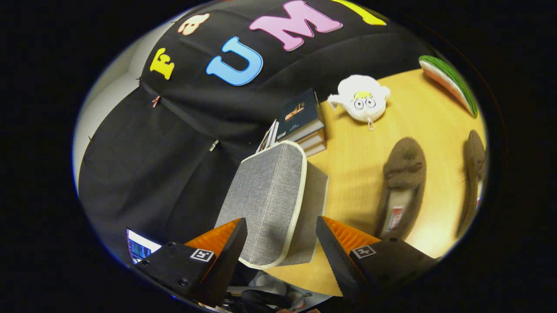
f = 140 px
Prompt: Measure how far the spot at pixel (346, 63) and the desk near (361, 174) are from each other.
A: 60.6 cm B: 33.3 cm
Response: A: 60.6 cm

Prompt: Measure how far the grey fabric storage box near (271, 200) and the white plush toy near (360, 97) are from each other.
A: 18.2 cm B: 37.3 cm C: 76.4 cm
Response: B: 37.3 cm

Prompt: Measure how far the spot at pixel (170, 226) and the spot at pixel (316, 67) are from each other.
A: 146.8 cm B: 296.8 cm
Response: A: 146.8 cm

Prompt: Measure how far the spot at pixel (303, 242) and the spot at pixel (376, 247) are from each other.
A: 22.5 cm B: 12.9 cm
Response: A: 22.5 cm

